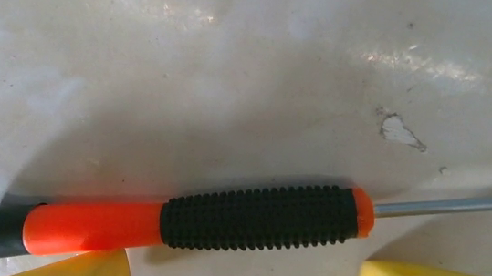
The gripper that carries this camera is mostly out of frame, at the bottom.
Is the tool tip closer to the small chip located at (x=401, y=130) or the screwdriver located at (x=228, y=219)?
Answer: The screwdriver
